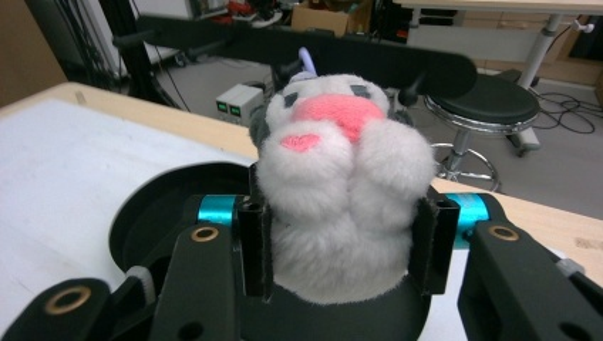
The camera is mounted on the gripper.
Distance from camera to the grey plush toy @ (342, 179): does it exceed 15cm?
No

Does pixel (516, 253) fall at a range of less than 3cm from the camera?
No

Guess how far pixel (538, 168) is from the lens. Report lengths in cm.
133.3

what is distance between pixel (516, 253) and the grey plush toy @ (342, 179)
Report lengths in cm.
3.9

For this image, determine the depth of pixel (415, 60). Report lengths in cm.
16.3

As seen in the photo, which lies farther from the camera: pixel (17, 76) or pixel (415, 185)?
pixel (17, 76)

